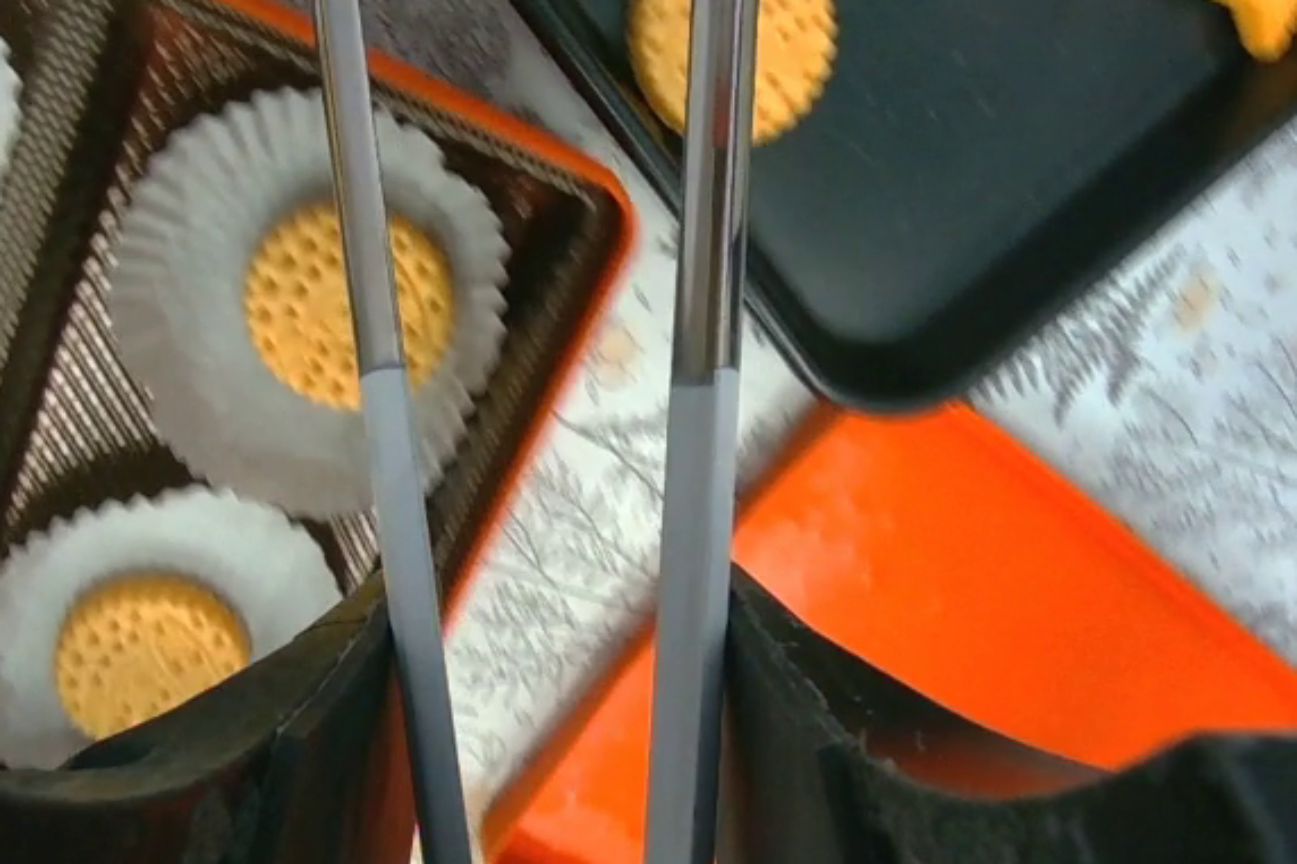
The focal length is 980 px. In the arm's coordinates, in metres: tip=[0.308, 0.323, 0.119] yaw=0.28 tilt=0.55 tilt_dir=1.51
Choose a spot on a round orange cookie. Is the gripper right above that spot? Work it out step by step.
Round orange cookie: at (300, 334)
Going straight down, the gripper lands at: (502, 424)
Offset right in the picture ≈ -0.042 m
Offset up in the picture ≈ 0.015 m
Picture right, in the arm's axes = (cos(yaw), sin(yaw)) = (cos(0.28), sin(0.28)) = (0.961, 0.276)
Picture up, in the arm's axes = (-sin(yaw), cos(yaw)) = (-0.276, 0.961)
Move = offset right × picture right + offset up × picture up = -0.042 × (0.961, 0.276) + 0.015 × (-0.276, 0.961) = (-0.045, 0.003) m
Goal = tip + move = (0.308, 0.323) + (-0.045, 0.003) = (0.263, 0.326) m
Distance to move = √((-0.045)² + 0.003²) = 0.045 m
Lined up (within 0.02 m)? 0.045 ≥ 0.02, so no
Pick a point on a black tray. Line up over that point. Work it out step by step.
Black tray: at (1048, 96)
Going straight down, the gripper lands at: (502, 424)
Offset right in the picture ≈ 0.154 m
Offset up in the picture ≈ 0.065 m
Picture right, in the arm's axes = (cos(yaw), sin(yaw)) = (cos(0.28), sin(0.28)) = (0.961, 0.276)
Picture up, in the arm's axes = (-sin(yaw), cos(yaw)) = (-0.276, 0.961)
Move = offset right × picture right + offset up × picture up = 0.154 × (0.961, 0.276) + 0.065 × (-0.276, 0.961) = (0.130, 0.105) m
Goal = tip + move = (0.308, 0.323) + (0.130, 0.105) = (0.438, 0.428) m
Distance to move = √(0.130² + 0.105²) = 0.167 m
Lined up to begin with (within 0.02 m)? 0.167 ≥ 0.02, so no
